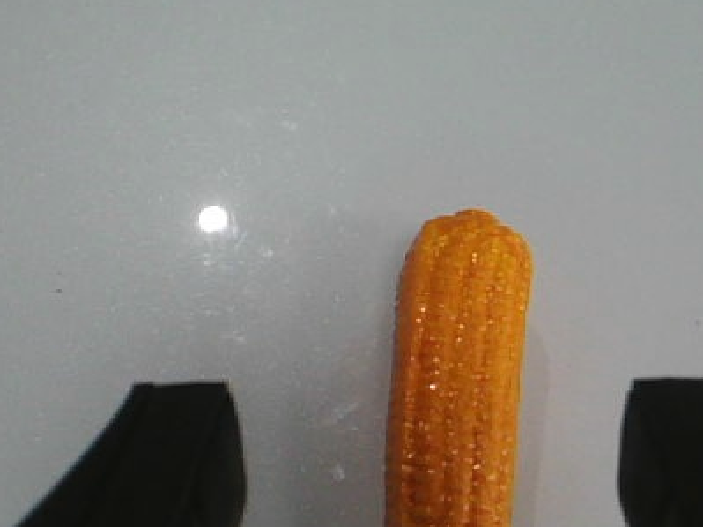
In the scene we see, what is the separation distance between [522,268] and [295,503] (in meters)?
0.109

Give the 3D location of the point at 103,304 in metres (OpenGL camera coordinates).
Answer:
(-0.091, -0.015, -0.329)

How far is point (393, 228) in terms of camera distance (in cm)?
34.5

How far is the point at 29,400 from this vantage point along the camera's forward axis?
0.312m

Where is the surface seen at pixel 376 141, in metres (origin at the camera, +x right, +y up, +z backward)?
(0.010, 0.052, -0.365)

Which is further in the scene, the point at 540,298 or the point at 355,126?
the point at 355,126

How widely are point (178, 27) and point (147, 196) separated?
91mm

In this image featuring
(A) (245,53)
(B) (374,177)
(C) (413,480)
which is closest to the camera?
(C) (413,480)

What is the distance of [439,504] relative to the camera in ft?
0.853

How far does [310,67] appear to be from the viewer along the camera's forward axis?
0.384m

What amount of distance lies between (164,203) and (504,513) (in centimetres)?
17.8

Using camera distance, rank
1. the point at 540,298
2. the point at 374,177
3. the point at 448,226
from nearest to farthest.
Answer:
the point at 448,226, the point at 540,298, the point at 374,177

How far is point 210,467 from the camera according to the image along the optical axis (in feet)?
0.321

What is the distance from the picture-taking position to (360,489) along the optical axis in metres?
0.297

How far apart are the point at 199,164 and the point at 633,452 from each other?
0.911 ft

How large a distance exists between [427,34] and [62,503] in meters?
0.337

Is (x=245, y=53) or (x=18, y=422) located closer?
(x=18, y=422)

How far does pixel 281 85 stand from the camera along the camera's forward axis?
0.380 meters

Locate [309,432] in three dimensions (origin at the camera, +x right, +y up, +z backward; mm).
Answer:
(-14, -58, -306)

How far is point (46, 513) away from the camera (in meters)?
0.088

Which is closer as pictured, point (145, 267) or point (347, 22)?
point (145, 267)

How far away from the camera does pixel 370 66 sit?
385mm
